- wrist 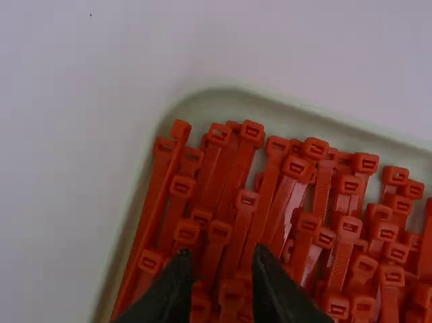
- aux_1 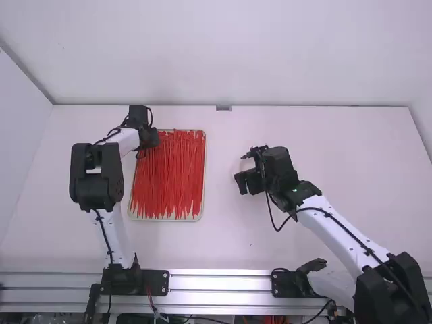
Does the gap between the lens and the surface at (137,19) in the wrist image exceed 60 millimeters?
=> yes
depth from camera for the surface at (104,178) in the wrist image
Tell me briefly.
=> 116 millimeters.
